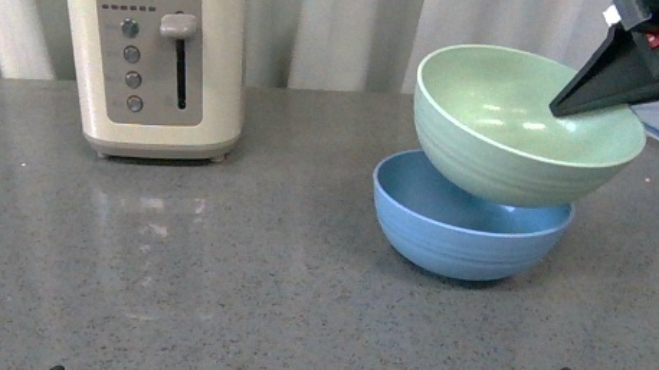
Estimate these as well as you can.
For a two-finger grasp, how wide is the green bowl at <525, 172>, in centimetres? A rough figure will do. Around 12 centimetres.
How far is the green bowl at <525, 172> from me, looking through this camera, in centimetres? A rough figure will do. Around 32 centimetres.
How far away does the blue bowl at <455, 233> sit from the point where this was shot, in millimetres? Around 344 millimetres.
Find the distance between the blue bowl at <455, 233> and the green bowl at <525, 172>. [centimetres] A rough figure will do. Around 5 centimetres.
